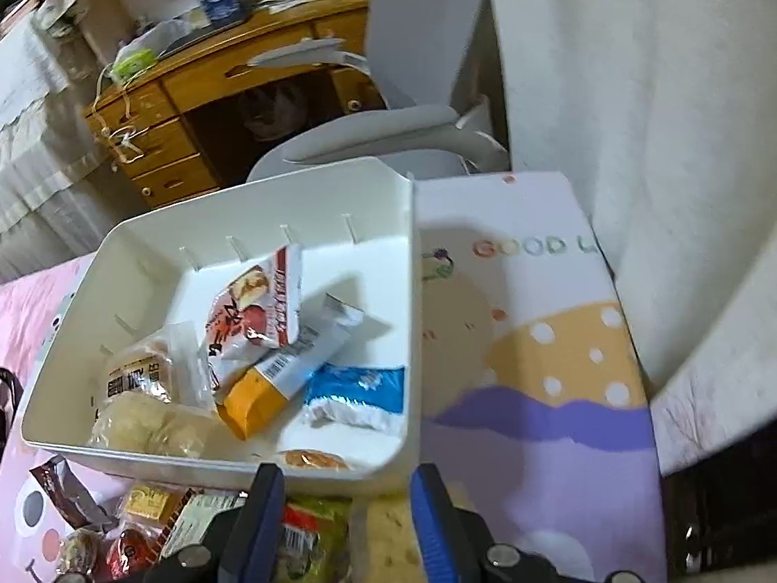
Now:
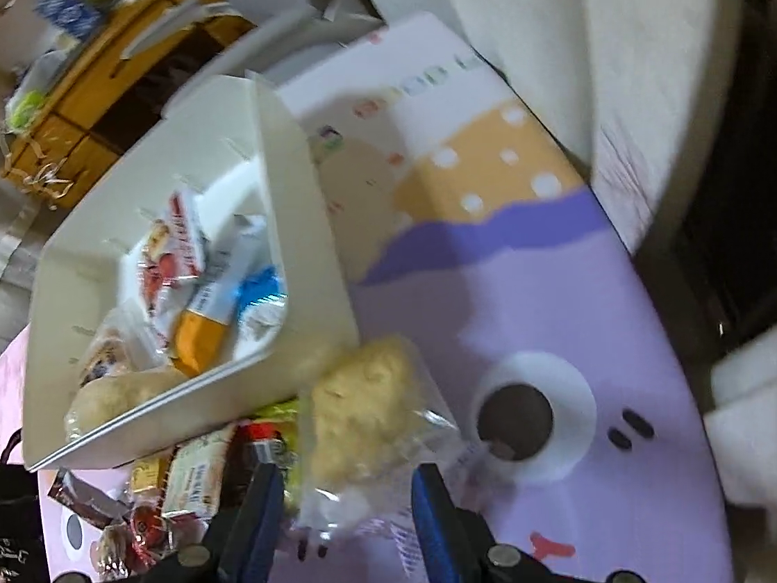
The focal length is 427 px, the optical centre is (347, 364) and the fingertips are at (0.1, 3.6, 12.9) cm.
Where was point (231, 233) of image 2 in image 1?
[320, 312]
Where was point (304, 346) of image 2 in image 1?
[391, 475]
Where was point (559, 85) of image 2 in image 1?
[666, 316]
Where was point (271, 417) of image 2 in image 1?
[310, 508]
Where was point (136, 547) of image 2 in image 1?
[114, 565]
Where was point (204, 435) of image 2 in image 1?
[230, 493]
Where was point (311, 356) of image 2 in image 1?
[388, 481]
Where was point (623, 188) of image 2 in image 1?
[683, 430]
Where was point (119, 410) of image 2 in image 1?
[158, 442]
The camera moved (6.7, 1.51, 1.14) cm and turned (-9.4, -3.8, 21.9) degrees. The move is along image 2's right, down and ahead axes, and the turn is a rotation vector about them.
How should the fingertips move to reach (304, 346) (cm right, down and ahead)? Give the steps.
In image 1: (391, 475)
Lens distortion: small
With the camera's turn undone = (391, 475) rotated by (9.4, 3.8, -21.9) degrees = (443, 376)
Parallax in x = 443 - 304 = 139 px
Pixels from centre = 443 - 347 = 96 px
Depth = (focal length · move right - pixels from centre · move ahead) / parallax = (427 · 6.7 - 96 · 1.14) / 139 = (2860.9 - 109.44) / 139 = 2751.46 / 139 = 19.8 cm
Right of the camera = (x - centre x) · depth / focal length = (304 - 347) · 19.8 / 427 = -2.0 cm
Down from the camera = (y - centre y) · depth / focal length = (346 - 364) · 19.8 / 427 = -0.8 cm
Offset = (right, down, depth) - fingertips = (-2.0, -0.8, 19.8) - (0.1, 3.6, 12.9) = (-2.1, -4.4, 6.9) cm
Between the fingers? no
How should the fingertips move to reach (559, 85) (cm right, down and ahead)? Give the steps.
In image 1: (666, 316)
Lens distortion: too large to triangulate
Depth by eye ≈ 17.6 cm
Right of the camera ≈ 11.7 cm
Down from the camera ≈ -15.3 cm
Offset = (right, down, depth) - fingertips = (11.7, -15.3, 17.6) - (0.1, 3.6, 12.9) = (11.6, -18.9, 4.7) cm
Between the fingers? no
